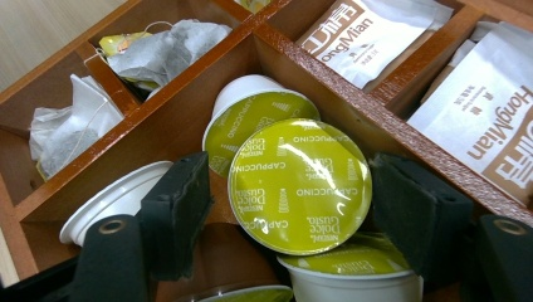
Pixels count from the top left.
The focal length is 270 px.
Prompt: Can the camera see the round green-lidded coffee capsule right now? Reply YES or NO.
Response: YES.

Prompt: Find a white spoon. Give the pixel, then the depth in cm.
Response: No white spoon in this image.

